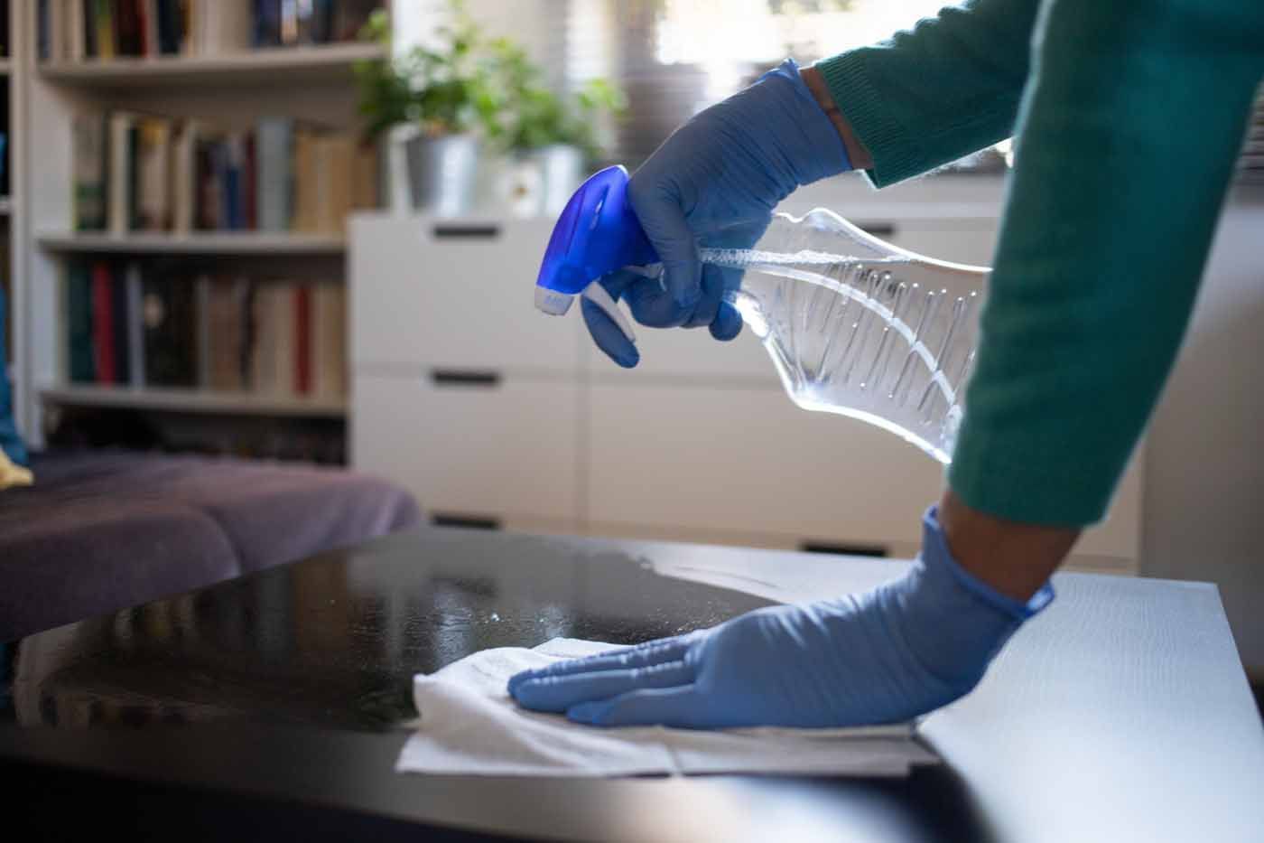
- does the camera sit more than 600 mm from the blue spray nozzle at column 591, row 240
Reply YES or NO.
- YES.
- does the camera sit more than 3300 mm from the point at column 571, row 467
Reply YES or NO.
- NO.
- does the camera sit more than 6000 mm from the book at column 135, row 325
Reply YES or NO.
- NO.
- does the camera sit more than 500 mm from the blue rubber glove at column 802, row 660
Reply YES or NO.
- YES.
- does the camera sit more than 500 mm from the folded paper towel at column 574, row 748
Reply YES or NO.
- YES.
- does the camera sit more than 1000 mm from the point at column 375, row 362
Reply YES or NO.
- YES.
